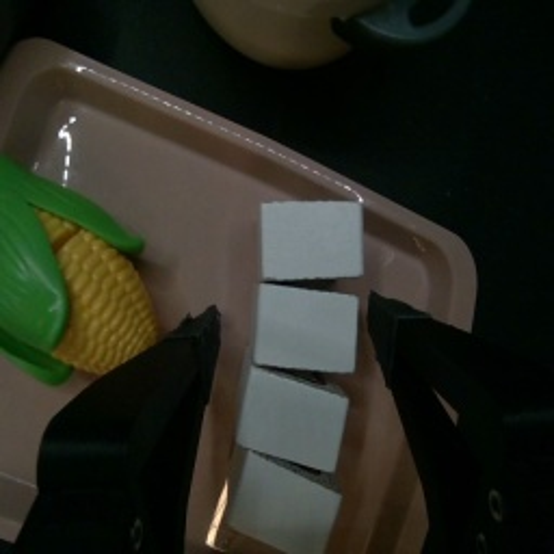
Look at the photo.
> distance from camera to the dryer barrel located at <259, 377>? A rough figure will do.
I can't find the dryer barrel in this picture.
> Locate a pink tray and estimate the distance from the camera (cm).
<423, 260>, 17 centimetres
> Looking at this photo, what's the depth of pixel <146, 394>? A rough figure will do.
Around 8 centimetres
